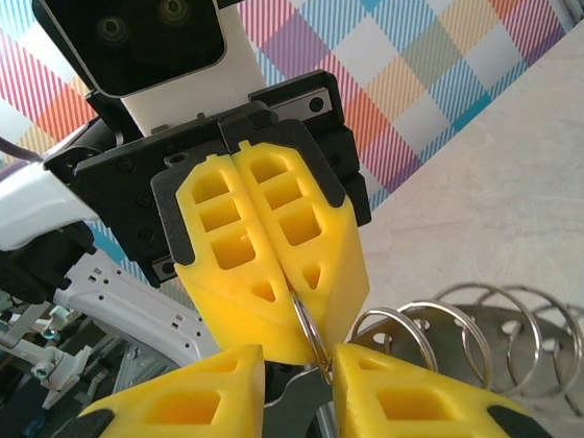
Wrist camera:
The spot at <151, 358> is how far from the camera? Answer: 1023 millimetres.
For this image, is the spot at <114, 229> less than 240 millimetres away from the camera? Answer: Yes.
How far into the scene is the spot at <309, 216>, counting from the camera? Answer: 113 millimetres.
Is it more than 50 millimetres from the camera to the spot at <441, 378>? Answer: Yes.
